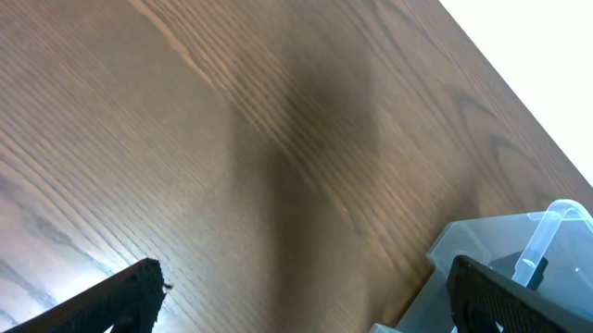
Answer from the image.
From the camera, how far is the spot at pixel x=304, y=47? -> approx. 14.0 inches
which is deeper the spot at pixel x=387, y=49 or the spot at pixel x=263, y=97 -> the spot at pixel x=387, y=49
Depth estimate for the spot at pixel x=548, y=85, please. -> approx. 16.9 inches
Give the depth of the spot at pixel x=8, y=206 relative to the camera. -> approx. 9.6 inches
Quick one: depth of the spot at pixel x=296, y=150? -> approx. 13.1 inches
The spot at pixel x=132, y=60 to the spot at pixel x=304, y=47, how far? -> approx. 7.3 inches
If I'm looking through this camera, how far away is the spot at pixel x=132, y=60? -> approx. 11.5 inches
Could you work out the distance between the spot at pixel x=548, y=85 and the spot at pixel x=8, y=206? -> approx. 25.4 inches
